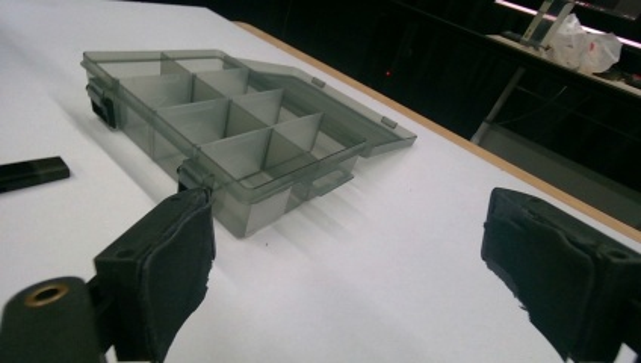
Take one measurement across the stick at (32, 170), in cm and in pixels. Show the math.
Actual span ≈ 1.5 cm
Opposite edges: (30, 161), (36, 185)
Apparent span = √((36 - 30)² + (185 - 161)²) = 25 px
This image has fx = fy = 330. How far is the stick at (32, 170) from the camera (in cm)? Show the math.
Depth = focal length · actual span / apparent span = 330 · 1.5 / 25 = 19.8 cm
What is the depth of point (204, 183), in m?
0.190
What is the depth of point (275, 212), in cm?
21.7
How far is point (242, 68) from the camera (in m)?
0.318
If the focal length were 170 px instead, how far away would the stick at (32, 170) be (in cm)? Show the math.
Depth = focal length · actual span / apparent span = 170 · 1.5 / 25 = 10.2 cm
